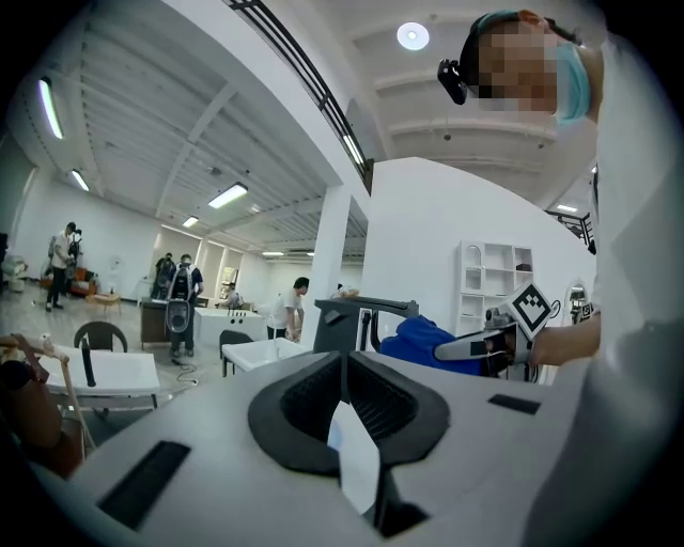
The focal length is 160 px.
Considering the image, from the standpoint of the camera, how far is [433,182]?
2254mm

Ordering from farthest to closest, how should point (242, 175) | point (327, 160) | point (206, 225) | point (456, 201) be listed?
point (206, 225) → point (456, 201) → point (242, 175) → point (327, 160)

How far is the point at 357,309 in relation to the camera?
0.95m

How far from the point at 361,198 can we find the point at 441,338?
7.882 feet

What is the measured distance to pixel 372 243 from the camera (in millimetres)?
2493

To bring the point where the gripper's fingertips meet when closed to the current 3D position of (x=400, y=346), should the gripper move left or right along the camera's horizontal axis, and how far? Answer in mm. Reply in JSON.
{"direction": "right", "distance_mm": 87}

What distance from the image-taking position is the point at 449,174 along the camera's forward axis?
85.21 inches

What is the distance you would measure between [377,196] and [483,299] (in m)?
2.24

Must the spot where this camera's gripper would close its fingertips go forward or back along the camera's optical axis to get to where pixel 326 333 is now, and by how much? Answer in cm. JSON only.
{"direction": "forward", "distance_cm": 87.9}

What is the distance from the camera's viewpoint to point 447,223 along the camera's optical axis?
2.05 metres

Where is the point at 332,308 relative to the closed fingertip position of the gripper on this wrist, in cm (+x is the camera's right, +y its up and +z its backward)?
(-6.3, -17.8, -89.8)

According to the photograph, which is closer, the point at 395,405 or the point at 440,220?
the point at 395,405

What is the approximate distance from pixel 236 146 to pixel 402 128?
458.7cm

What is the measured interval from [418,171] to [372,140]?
6.613 feet

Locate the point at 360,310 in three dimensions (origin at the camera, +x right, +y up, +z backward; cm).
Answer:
(11.4, -22.9, -94.1)

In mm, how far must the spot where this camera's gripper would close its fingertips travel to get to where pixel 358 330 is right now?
863

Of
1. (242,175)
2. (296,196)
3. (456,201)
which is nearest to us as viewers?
(242,175)

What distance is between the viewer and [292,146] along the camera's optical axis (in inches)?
60.81

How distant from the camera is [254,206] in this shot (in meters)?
3.00

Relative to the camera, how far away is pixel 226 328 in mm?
2725

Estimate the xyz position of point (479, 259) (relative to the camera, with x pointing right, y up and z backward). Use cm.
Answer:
(167.2, 15.7, -160.9)

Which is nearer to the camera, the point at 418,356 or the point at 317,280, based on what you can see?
the point at 418,356

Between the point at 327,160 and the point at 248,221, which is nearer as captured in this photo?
the point at 327,160

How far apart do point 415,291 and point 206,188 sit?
395.2cm

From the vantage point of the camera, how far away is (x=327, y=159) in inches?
56.43

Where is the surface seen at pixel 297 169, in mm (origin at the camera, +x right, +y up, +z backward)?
(-586, 1374, -1907)

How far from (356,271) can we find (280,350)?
383.4cm
